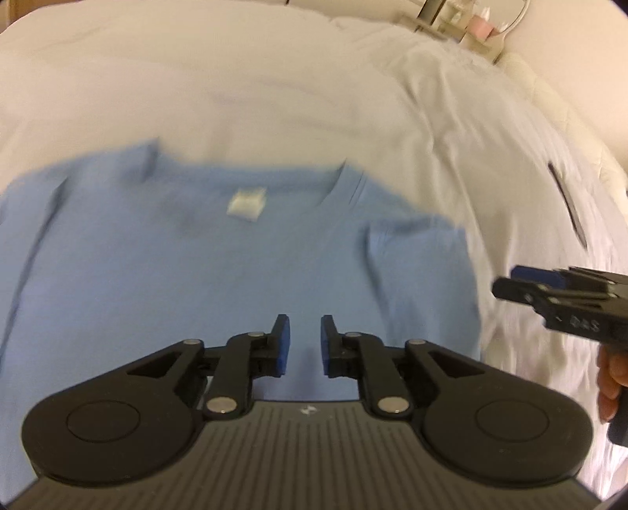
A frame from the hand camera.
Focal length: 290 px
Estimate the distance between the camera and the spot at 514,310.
26.4 centimetres.
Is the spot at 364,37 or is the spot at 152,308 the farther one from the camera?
The spot at 364,37.
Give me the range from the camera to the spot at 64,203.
17.8 centimetres.
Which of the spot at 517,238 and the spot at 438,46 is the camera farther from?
The spot at 438,46.
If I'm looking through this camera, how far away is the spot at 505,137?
37.9 centimetres.
